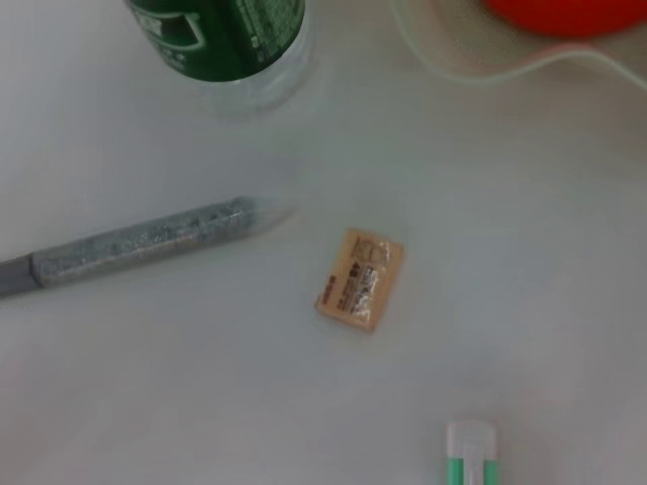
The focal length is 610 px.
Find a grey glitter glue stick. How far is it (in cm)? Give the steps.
Location: (143, 244)
Opposite edges: (137, 224), (147, 263)
Apparent size = √((147 - 137)² + (263 - 224)²) = 40 px
True size ≈ 1.5 cm
Distance from the camera = focal length × true size / apparent size = 610 × 1.5 / 40 = 22.9 cm
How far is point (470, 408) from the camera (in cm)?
20.8
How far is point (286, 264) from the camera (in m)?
0.229
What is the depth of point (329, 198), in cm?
23.4
